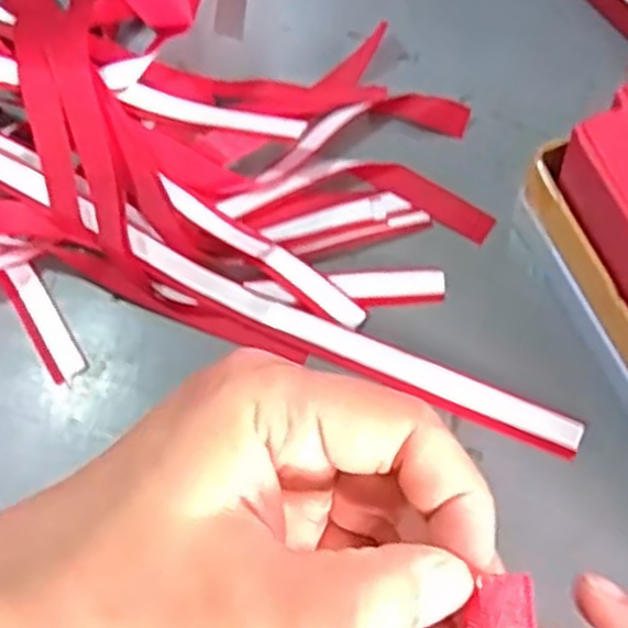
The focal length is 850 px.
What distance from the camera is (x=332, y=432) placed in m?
0.193

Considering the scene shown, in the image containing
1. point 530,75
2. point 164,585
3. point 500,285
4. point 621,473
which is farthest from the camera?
point 530,75

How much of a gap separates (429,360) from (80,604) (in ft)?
0.693

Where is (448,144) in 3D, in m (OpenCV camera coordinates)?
(0.066, -0.083, 0.410)

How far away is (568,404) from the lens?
1.161ft

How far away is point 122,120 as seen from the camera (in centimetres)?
40.3

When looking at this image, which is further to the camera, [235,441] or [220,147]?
[220,147]

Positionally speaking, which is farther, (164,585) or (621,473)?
(621,473)

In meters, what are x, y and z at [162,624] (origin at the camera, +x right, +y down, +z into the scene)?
(-0.031, 0.064, 0.183)

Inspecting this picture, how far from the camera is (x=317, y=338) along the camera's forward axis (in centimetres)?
37.9

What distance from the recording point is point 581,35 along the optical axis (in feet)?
1.382

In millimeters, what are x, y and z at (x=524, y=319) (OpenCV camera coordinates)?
(93, 3, 371)

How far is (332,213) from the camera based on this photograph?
1.305 feet

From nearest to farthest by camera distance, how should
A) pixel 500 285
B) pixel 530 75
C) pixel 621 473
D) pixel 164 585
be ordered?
pixel 164 585 < pixel 621 473 < pixel 500 285 < pixel 530 75

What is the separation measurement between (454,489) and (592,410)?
178 millimetres

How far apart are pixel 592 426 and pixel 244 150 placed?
0.669 ft

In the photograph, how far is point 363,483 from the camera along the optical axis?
0.208m

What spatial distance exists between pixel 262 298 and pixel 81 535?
0.209m

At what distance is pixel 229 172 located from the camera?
1.355ft

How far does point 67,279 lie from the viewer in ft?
1.338

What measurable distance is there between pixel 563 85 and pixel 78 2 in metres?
0.257

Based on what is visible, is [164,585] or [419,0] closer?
[164,585]

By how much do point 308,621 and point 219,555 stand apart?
23 millimetres
